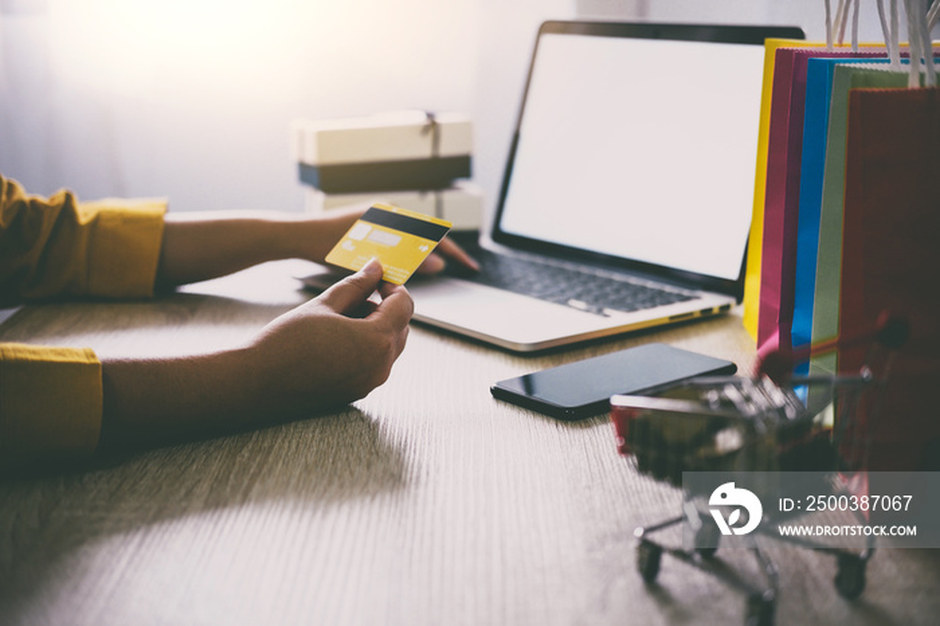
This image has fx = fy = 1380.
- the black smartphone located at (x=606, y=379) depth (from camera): 0.901 meters
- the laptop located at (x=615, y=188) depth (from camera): 1.186 meters
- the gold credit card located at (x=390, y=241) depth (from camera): 0.990 meters
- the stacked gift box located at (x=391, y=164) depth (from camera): 1.289 meters
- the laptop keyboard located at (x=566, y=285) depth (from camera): 1.121 meters
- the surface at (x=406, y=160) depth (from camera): 1.292 meters
